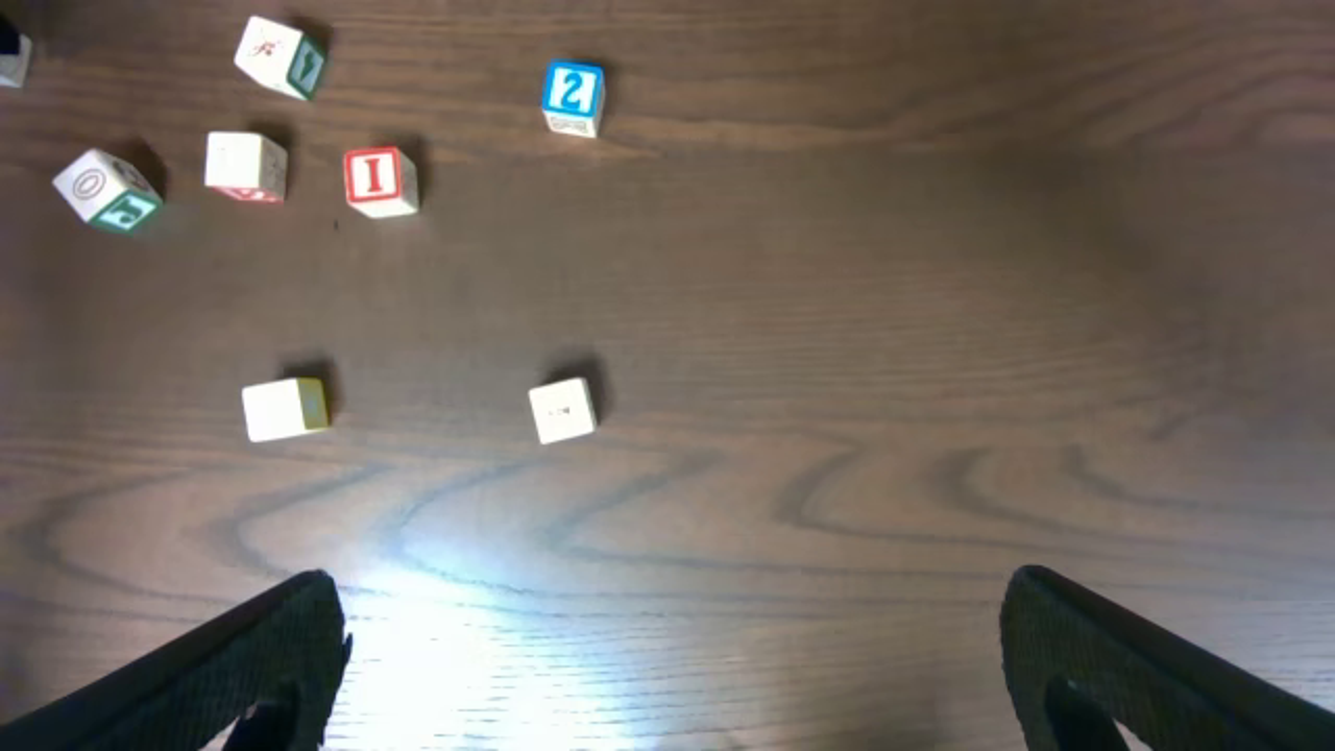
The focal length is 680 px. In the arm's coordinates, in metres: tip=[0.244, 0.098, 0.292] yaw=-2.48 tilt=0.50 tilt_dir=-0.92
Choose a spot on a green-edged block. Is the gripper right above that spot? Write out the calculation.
Green-edged block: pixel (136, 205)
Spot straight below the gripper: (660, 468)
Offset right in the image ≈ -0.304 m
Offset up in the image ≈ 0.149 m
Image right, in the arm's axes = (cos(yaw), sin(yaw)) = (cos(-2.48), sin(-2.48)) = (-0.789, -0.614)
Image up, in the arm's axes = (-sin(yaw), cos(yaw)) = (0.614, -0.789)
Move = offset right × image right + offset up × image up = -0.304 × (-0.789, -0.614) + 0.149 × (0.614, -0.789) = (0.331, 0.069) m
Goal = tip + move = (0.244, 0.098) + (0.331, 0.069) = (0.575, 0.167) m
Distance to move = √(0.331² + 0.069²) = 0.338 m
Lined up (within 0.02 m)? 0.338 ≥ 0.02, so no
